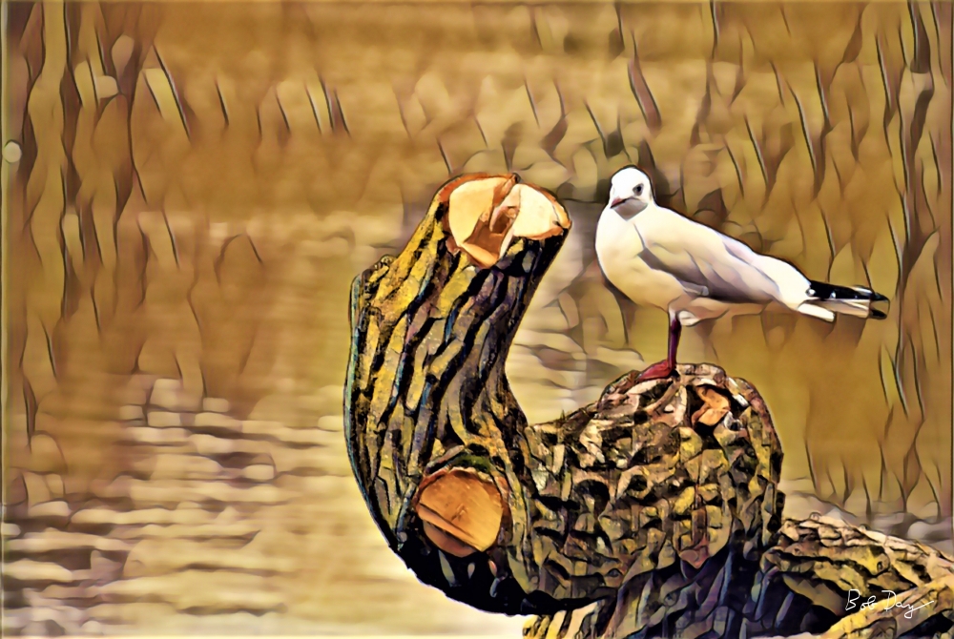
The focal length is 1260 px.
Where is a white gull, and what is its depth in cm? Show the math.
Position in the image: (702, 269)
Opposite edges: (596, 232), (882, 318)
Apparent size = √((882 − 596)² + (318 − 232)²) = 299 px
True size ≈ 32.0 cm
Depth = focal length × true size ÷ apparent size = 1260 × 32.0 ÷ 299 = 134.8 cm
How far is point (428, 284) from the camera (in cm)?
124.1
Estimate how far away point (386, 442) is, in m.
1.252
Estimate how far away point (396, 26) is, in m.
1.393
